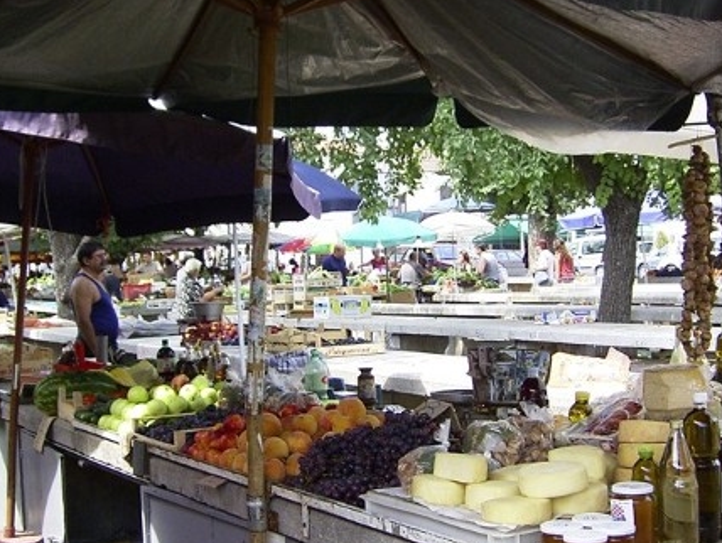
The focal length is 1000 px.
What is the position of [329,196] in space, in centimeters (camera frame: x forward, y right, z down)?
(742, -23, -55)

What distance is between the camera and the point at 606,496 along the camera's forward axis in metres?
2.84

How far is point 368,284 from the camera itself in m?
22.2

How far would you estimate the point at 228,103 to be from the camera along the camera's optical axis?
514 cm

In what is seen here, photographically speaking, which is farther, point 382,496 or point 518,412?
point 518,412

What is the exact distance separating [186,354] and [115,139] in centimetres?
267

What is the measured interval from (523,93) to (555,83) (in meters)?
0.17

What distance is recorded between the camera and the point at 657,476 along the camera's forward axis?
2.70 meters

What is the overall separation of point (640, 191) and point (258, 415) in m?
8.24

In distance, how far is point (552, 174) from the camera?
1095 cm

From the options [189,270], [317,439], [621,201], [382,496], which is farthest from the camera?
[189,270]

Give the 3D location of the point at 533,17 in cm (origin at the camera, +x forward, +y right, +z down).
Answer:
(400, 69, -101)

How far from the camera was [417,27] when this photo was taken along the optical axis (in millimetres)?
4400

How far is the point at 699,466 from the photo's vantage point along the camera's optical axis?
277cm

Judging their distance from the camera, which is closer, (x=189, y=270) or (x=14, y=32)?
(x=14, y=32)

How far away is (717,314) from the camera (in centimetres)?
1294

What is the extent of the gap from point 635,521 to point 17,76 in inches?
129

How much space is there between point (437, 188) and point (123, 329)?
30.3 metres

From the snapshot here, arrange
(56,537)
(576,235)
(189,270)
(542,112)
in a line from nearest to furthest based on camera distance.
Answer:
(542,112) < (56,537) < (189,270) < (576,235)

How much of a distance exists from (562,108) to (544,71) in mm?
246

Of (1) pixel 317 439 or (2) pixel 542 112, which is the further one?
(2) pixel 542 112

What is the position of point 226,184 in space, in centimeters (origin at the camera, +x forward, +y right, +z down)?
(731, -96, -62)

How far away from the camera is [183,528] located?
4.21 m
